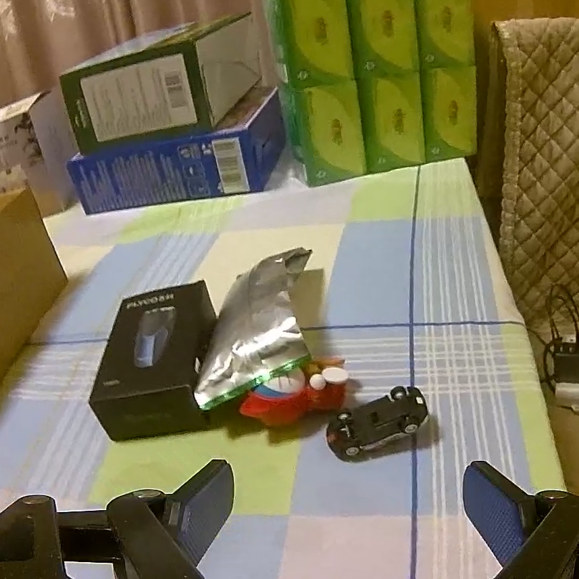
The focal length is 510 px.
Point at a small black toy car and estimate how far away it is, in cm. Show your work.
Pixel: (378, 423)
Opposite edges: (329, 445), (426, 400)
Size in pixels = sqrt((426 - 329)^2 + (445 - 400)^2) = 107 px
True size ≈ 6.8 cm
Distance = focal length * true size / size in pixels = 510 * 6.8 / 107 = 32.4 cm
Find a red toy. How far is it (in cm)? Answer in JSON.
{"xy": [283, 399], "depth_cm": 31.9}
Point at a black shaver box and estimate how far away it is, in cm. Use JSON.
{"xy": [155, 348], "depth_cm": 35.4}
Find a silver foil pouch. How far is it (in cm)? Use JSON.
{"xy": [259, 328], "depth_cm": 33.1}
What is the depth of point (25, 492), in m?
0.316
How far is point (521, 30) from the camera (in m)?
0.564
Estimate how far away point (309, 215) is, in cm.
56.7
